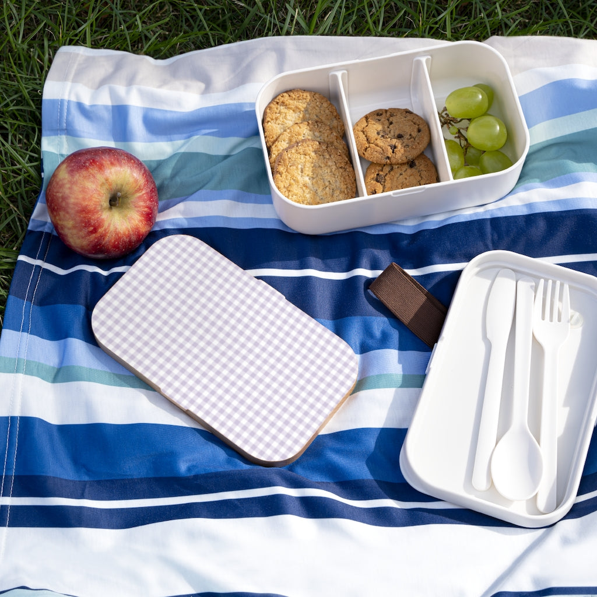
The physical width of the white bento lunch box located at (422, 98) comes out to 11.5 cm.
In this image, the depth of the lavender gingham lid is roughly 67.6 cm.
Measured end to end, the lavender gingham lid is approximately 16.8 cm.
The red apple measures 7.5 cm across.
Judging by eye, the red apple is 67.3 cm from the camera.
For the lavender gingham lid, the width is 10.0 cm.
The direct distance between the red apple located at (101, 202) and the shortbread cookie located at (298, 113) works out to 15.1 cm.
